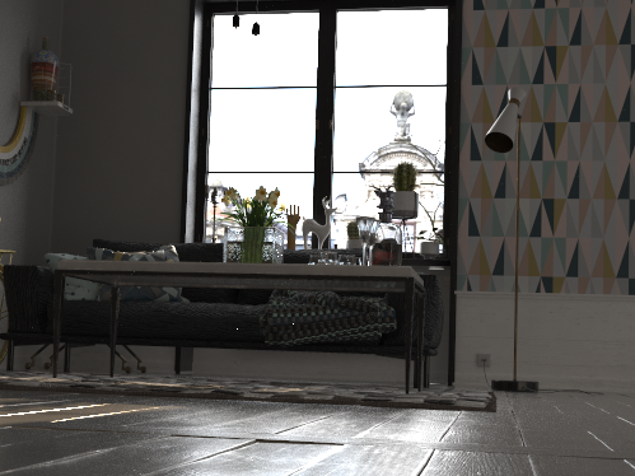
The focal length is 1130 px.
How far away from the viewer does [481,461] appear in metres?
1.77

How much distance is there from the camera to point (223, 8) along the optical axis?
25.8 ft

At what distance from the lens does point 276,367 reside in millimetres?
7613

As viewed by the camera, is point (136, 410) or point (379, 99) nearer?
point (136, 410)

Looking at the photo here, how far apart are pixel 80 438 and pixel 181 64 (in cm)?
602

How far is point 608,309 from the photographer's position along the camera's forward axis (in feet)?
23.2

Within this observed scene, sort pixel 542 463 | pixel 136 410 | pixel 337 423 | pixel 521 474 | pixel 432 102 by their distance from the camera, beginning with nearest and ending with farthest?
1. pixel 521 474
2. pixel 542 463
3. pixel 337 423
4. pixel 136 410
5. pixel 432 102

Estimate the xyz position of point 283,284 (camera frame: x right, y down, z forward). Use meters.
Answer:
(-0.15, 0.20, 4.87)

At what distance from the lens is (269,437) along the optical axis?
2.08m

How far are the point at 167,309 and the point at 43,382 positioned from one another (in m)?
1.89

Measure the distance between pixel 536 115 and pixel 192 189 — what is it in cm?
232

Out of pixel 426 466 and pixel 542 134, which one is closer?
pixel 426 466

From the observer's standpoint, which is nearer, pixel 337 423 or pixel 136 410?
pixel 337 423

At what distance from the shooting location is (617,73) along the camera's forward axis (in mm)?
7210

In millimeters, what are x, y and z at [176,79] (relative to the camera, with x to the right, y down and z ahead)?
(-966, -1081, 7661)

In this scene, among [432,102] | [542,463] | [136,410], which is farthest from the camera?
[432,102]

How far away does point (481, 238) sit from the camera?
7.23 meters

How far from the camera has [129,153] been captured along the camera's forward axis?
7656 mm

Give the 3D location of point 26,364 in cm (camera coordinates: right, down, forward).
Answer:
(-188, 82, 715)

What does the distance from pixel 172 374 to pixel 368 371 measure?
1.34m

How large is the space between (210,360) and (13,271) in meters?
2.08

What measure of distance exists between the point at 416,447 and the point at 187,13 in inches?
241

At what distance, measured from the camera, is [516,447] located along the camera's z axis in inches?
81.8
